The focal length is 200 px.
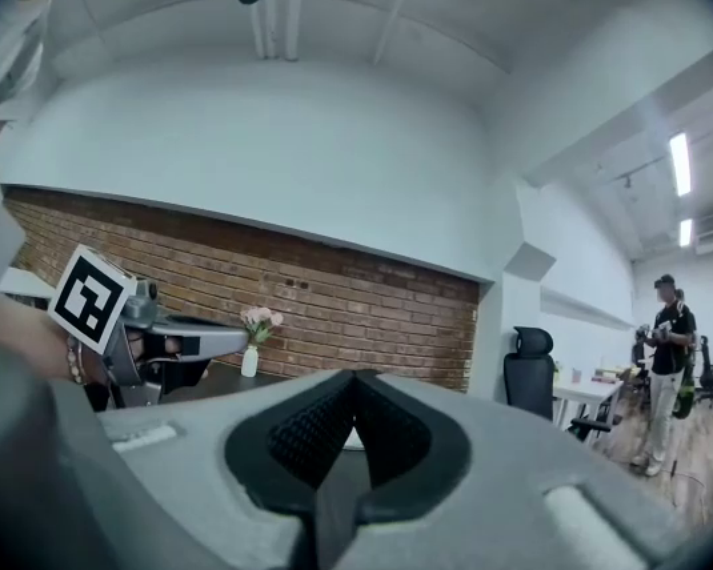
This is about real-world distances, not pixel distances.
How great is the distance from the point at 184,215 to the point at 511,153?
2.216 metres

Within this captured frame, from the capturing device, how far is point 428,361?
109.3 cm

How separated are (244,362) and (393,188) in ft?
3.743

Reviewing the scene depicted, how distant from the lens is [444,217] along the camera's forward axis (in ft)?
3.542

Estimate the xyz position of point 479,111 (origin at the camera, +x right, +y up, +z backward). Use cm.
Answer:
(124.7, 172.9, -140.8)

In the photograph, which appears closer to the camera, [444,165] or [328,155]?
[328,155]

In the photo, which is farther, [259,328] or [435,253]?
[435,253]

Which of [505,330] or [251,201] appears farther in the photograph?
[505,330]

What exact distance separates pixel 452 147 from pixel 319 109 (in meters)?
0.973

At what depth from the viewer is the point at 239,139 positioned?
835mm

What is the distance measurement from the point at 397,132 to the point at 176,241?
58.18 inches

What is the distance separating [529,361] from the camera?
0.865 m

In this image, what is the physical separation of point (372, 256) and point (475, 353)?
2.970 feet

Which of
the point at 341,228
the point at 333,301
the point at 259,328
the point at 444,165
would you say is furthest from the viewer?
the point at 444,165

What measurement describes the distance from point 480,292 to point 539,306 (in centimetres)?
47.1

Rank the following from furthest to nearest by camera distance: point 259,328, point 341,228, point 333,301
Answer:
point 333,301 → point 341,228 → point 259,328

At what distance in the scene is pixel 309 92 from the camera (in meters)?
0.973

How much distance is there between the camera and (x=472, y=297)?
4.007 feet

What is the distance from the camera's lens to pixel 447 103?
1288 mm

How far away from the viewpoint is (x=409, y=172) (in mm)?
1060

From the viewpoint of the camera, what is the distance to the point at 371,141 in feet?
3.365

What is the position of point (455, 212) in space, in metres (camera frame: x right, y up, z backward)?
(0.607, 0.439, -1.107)

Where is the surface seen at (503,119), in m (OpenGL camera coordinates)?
(1.248, 1.376, -1.139)
